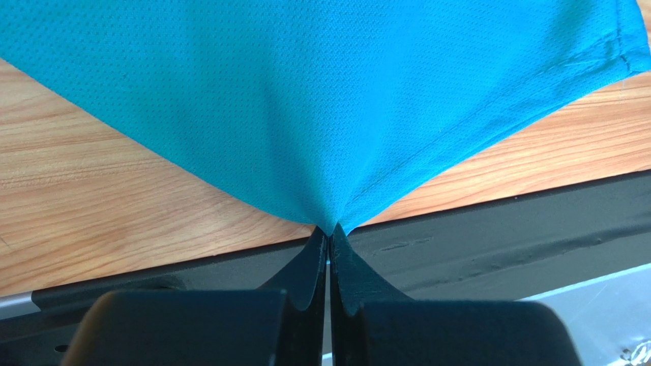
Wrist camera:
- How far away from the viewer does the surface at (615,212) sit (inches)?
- The surface at (615,212) sits about 8.5 in away.
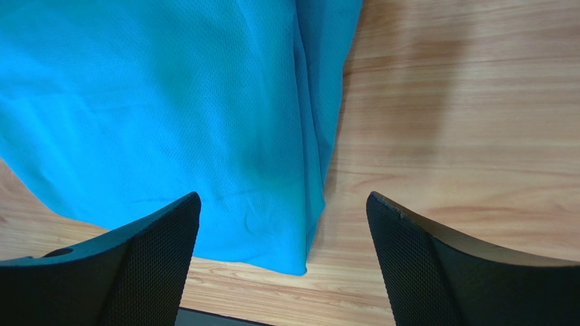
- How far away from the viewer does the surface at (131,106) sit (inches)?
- The surface at (131,106) sits about 6.6 in away.
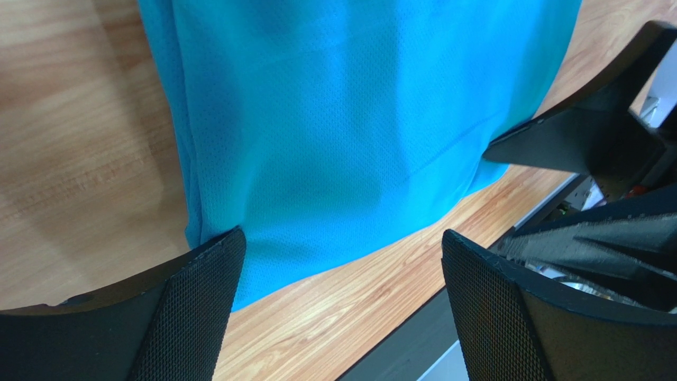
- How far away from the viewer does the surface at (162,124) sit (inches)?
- The surface at (162,124) sits about 4.6 in away.
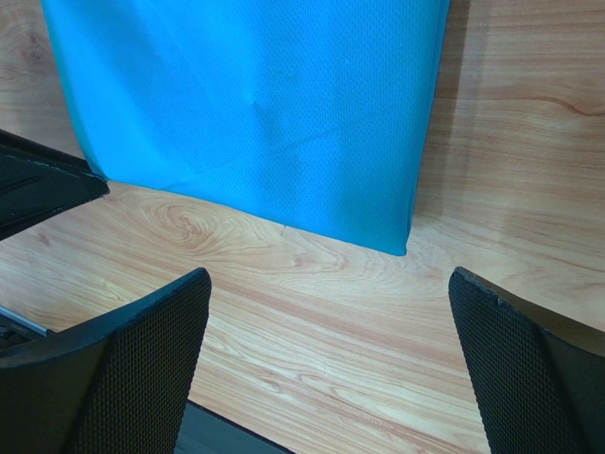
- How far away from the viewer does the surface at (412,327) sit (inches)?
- The surface at (412,327) sits about 8.1 in away.
